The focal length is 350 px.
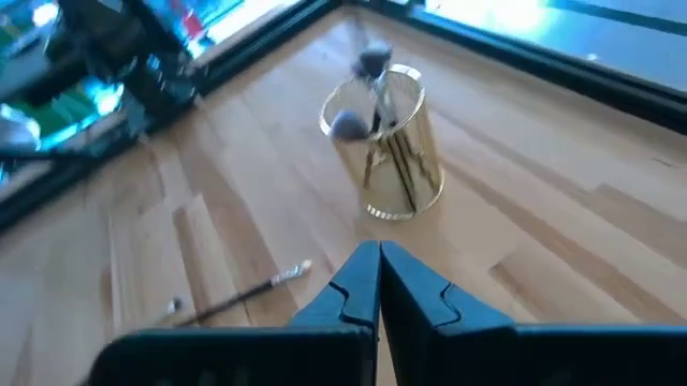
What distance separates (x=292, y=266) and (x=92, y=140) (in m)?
0.483

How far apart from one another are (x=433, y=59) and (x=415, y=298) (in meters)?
0.418

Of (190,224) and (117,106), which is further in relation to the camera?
(117,106)

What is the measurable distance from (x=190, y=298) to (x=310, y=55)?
393mm

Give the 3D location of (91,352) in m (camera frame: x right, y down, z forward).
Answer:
(-0.255, 0.156, 0.340)

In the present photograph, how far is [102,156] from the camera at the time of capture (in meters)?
0.559

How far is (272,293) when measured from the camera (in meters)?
0.309

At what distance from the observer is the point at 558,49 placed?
0.347 meters

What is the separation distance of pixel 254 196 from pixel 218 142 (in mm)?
145

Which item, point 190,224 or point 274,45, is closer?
point 190,224

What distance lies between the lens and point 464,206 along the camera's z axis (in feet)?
0.970

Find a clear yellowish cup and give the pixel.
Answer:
(392, 145)

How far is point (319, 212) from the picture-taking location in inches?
13.61

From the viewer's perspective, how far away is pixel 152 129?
563mm

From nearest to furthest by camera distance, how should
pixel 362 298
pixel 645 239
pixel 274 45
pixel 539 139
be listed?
pixel 362 298
pixel 645 239
pixel 539 139
pixel 274 45

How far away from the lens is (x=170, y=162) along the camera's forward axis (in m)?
0.499

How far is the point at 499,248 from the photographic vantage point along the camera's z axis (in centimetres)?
26.4

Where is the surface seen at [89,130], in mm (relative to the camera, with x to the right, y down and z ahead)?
(-453, -111, 600)
